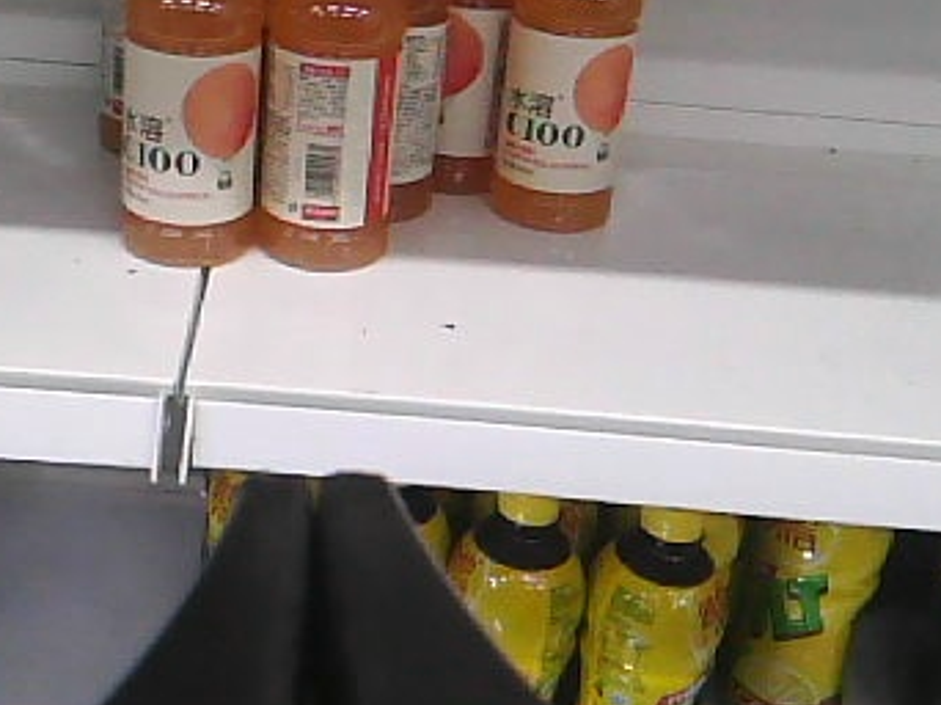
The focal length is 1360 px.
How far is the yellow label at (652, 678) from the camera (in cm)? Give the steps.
True size: about 5.6 cm
Edge pixels: (582, 663), (697, 688)
Size in pixels = sqrt((697 - 582)^2 + (688 - 663)^2) = 118 px
Depth = focal length * true size / size in pixels = 1360 * 5.6 / 118 = 64.5 cm
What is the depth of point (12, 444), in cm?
54.1
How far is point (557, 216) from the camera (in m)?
0.695
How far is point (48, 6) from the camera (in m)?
0.828
